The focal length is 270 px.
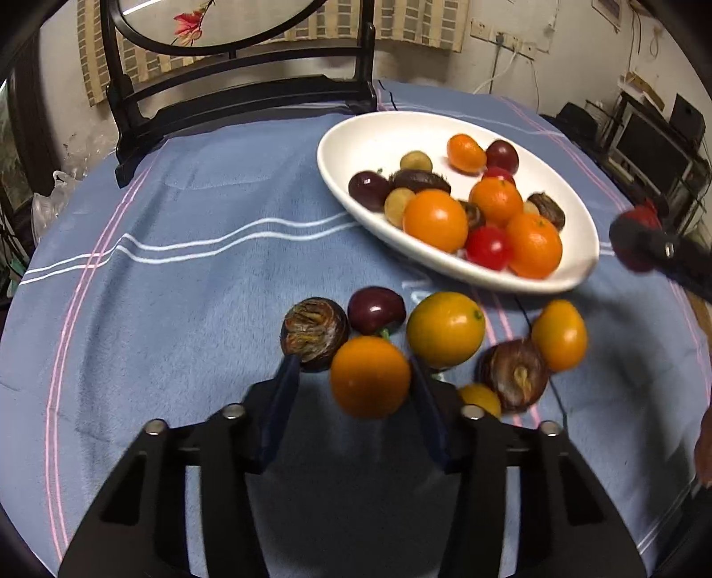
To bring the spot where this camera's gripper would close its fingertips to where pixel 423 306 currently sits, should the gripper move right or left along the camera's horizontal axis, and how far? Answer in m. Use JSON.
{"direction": "right", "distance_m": 0.032}

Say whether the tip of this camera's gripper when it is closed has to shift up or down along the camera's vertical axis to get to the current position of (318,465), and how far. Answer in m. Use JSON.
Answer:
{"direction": "down", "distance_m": 0.043}

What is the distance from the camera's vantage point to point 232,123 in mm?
306

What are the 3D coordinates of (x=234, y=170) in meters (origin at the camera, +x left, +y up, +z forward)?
(0.117, 0.120, 0.233)

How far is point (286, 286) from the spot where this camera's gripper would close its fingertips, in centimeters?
6.0

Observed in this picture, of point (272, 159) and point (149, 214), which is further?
point (272, 159)

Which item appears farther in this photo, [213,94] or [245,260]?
[213,94]

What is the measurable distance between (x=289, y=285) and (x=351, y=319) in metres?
0.050

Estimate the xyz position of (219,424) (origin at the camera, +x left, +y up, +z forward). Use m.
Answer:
(0.039, -0.039, 0.067)

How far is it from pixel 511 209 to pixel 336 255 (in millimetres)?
128

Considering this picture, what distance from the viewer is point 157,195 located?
198 mm

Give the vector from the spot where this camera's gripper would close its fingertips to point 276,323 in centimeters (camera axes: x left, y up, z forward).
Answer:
(4.1, 1.8, 1.3)

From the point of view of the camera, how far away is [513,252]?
5.71 inches

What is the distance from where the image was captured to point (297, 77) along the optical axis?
10.61 inches

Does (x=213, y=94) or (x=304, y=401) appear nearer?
(x=304, y=401)

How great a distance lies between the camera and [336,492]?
0.097 m

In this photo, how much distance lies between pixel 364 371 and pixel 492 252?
3.86 inches

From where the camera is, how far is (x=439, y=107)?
38.0cm

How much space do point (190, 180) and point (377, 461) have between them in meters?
0.283

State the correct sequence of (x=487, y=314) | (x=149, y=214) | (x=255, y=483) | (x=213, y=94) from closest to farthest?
(x=255, y=483)
(x=487, y=314)
(x=149, y=214)
(x=213, y=94)

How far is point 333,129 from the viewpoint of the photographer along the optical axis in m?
0.213

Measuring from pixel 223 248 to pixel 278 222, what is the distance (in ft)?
0.143

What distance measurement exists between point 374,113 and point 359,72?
0.107m

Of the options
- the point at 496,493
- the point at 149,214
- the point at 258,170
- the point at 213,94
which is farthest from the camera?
the point at 213,94

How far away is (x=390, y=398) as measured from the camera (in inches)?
3.97

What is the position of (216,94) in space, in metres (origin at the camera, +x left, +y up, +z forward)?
(0.180, 0.260, 0.257)

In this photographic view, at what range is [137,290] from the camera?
14.8 cm
